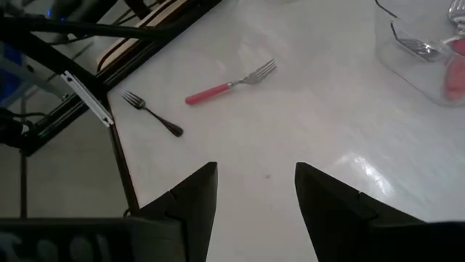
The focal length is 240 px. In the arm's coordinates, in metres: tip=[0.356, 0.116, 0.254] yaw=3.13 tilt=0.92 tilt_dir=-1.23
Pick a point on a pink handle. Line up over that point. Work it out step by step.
Pink handle: pixel (197, 97)
Going straight down, the gripper lands at: (323, 226)
Gap right in the image ≈ -0.199 m
Gap up in the image ≈ 0.252 m
Image right, in the arm's axes = (cos(yaw), sin(yaw)) = (cos(3.13), sin(3.13)) = (-1.000, 0.012)
Image up, in the arm's axes = (-sin(yaw), cos(yaw)) = (-0.012, -1.000)
Move = gap right · image right + gap up · image up = -0.199 · (-1.000, 0.012) + 0.252 · (-0.012, -1.000) = (0.196, -0.254) m
Goal = tip + move = (0.356, 0.116) + (0.196, -0.254) = (0.552, -0.138) m
Distance to move = √(0.196² + (-0.254)²) = 0.321 m
Lined up before moving (within 0.02 m)? 0.321 ≥ 0.02, so no
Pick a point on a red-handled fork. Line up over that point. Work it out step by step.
Red-handled fork: pixel (256, 77)
Going straight down, the gripper lands at: (323, 226)
Gap right in the image ≈ -0.078 m
Gap up in the image ≈ 0.274 m
Image right, in the arm's axes = (cos(yaw), sin(yaw)) = (cos(3.13), sin(3.13)) = (-1.000, 0.012)
Image up, in the arm's axes = (-sin(yaw), cos(yaw)) = (-0.012, -1.000)
Move = gap right · image right + gap up · image up = -0.078 · (-1.000, 0.012) + 0.274 · (-0.012, -1.000) = (0.075, -0.275) m
Goal = tip + move = (0.356, 0.116) + (0.075, -0.275) = (0.431, -0.159) m
Distance to move = √(0.075² + (-0.275)²) = 0.285 m
Lined up before moving (within 0.02 m)? 0.285 ≥ 0.02, so no
